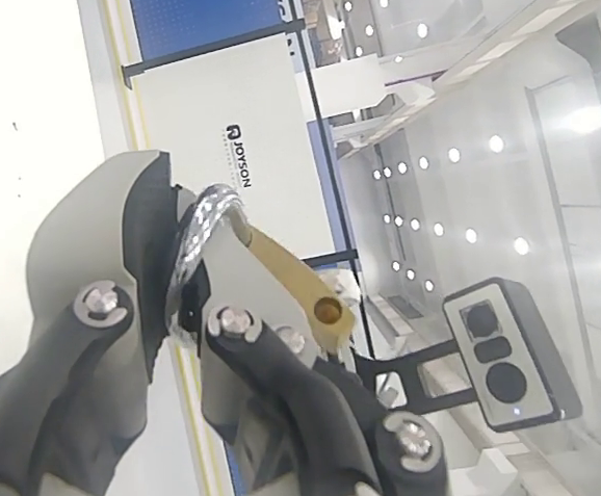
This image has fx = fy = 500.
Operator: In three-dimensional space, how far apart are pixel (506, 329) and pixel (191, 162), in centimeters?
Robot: 290.3
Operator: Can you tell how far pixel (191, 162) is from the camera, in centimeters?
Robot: 301.5
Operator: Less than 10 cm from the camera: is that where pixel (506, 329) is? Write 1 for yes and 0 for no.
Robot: 0
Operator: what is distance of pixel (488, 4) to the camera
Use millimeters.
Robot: 5287
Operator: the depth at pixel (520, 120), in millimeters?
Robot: 5939
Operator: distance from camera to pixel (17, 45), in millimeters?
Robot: 393
